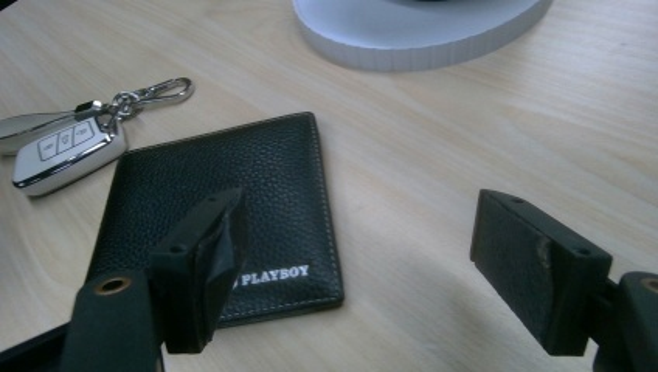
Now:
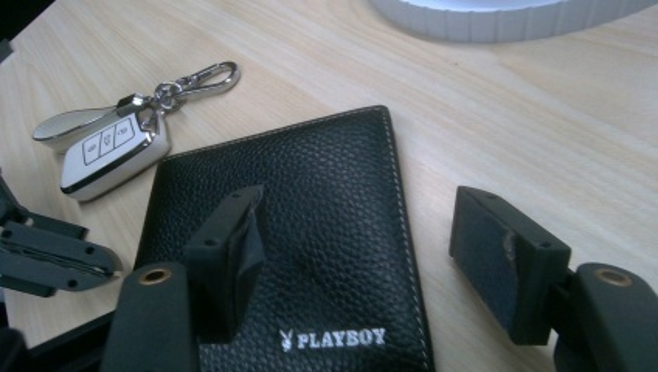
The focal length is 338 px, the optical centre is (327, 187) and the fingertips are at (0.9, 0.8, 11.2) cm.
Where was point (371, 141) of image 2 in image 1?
[301, 137]
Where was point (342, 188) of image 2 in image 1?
[277, 171]
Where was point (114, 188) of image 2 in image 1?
[69, 184]
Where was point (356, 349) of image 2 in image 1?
[286, 281]
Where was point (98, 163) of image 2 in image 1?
[55, 159]
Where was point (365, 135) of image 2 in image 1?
[296, 133]
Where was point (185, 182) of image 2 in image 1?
[146, 170]
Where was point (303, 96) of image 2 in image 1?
[247, 106]
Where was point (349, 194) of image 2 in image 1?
[283, 175]
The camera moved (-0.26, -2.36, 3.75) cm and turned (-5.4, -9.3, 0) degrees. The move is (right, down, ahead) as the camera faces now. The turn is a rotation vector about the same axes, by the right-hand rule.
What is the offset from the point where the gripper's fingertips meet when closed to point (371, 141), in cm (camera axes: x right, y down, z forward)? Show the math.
Match in image 1: (301, 137)
Lens distortion: small
Corrected for the turn = (301, 137) rotated by (5.4, 9.3, 0) degrees = (356, 104)
Parallax in y = 104 − 141 = -37 px
Pixels from centre = 104 − 187 = -83 px
Depth = (focal length × move down − pixels from centre × move ahead) / parallax = (338 × (-2.36) − (-83) × 3.75) / (-37) = (-797.68 − (-311.25)) / (-37) = -486.43 / (-37) = 13.1 cm
Right of the camera = (x − centre x) × depth / focal length = (371 − 327) × 13.1 / 338 = 1.7 cm
Down from the camera = (y − centre y) × depth / focal length = (141 − 187) × 13.1 / 338 = -1.8 cm
From the fingertips = (right, down, depth) − fingertips = (1.7, -1.8, 13.1) − (0.9, 0.8, 11.2) = (0.8, -2.6, 1.9) cm
Would the fingertips close on that exact spot? no
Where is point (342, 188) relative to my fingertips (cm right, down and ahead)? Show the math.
Match in image 1: (277, 171)
Lens distortion: small
Corrected for the turn = (277, 171) rotated by (5.4, 9.3, 0) degrees = (332, 139)
Parallax in y = 139 − 188 = -49 px
Pixels from centre = 139 − 187 = -48 px
Depth = (focal length × move down − pixels from centre × move ahead) / parallax = (338 × (-2.36) − (-48) × 3.75) / (-49) = (-797.68 − (-180)) / (-49) = -617.68 / (-49) = 12.6 cm
Right of the camera = (x − centre x) × depth / focal length = (342 − 327) × 12.6 / 338 = 0.6 cm
Down from the camera = (y − centre y) × depth / focal length = (188 − 187) × 12.6 / 338 = 0.0 cm
From the fingertips = (right, down, depth) − fingertips = (0.6, 0.0, 12.6) − (0.9, 0.8, 11.2) = (-0.3, -0.8, 1.4) cm
Would the fingertips close on that exact spot? no
